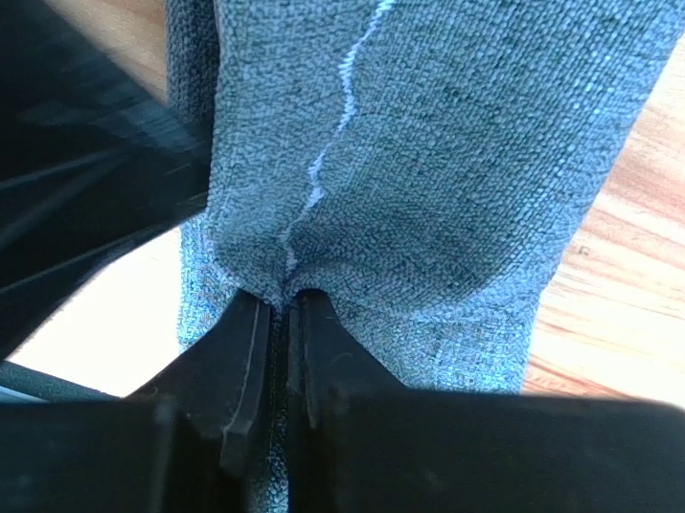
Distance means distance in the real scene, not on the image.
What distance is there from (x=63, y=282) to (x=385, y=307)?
67mm

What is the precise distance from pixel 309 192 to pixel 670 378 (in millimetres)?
119

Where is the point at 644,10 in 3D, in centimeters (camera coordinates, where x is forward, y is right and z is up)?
(9.5, 4.5, 3.7)

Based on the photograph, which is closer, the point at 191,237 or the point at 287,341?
the point at 287,341

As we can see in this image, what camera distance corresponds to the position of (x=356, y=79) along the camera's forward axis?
0.106 meters

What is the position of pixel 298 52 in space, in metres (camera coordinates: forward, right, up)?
(0.097, -0.007, 0.033)

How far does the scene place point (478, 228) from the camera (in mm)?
121

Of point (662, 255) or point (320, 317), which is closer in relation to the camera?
point (320, 317)

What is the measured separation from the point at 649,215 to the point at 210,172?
9.9cm

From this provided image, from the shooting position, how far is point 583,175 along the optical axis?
0.368ft

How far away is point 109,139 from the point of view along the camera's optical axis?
0.279 feet

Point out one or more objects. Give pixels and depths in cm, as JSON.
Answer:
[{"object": "napkin", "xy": [421, 94], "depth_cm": 10.9}]

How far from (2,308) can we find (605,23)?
0.328ft

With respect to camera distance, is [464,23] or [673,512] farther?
[464,23]

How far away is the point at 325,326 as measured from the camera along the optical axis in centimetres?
11.0

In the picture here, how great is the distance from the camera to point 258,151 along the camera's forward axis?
10.9 centimetres

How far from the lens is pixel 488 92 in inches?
4.17

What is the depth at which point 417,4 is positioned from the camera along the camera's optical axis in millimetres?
97
